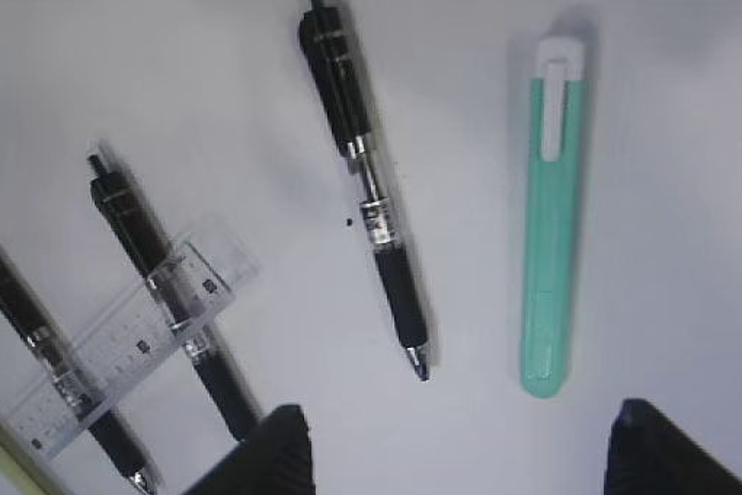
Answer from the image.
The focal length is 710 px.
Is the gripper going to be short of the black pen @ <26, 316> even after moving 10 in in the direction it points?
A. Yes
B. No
B
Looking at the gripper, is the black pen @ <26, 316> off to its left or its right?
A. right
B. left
B
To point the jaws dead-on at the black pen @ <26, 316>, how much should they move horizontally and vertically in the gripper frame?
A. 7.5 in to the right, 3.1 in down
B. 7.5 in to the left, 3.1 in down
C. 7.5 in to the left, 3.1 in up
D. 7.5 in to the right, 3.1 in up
B
